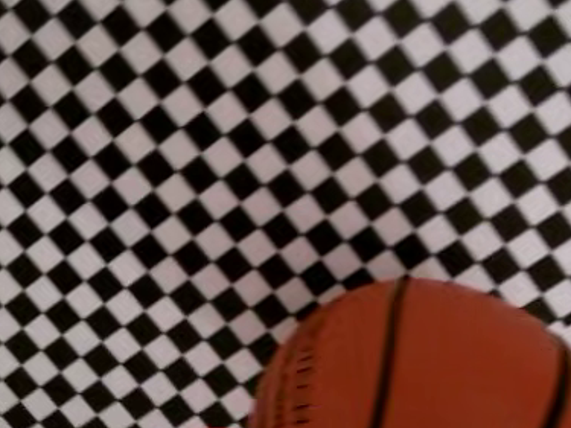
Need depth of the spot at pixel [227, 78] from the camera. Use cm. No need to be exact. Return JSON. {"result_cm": 11}
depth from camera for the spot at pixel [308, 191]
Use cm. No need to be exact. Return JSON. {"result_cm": 12}
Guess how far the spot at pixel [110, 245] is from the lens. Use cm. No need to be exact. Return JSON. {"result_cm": 12}
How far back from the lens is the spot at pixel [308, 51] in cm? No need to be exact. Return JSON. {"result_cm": 11}
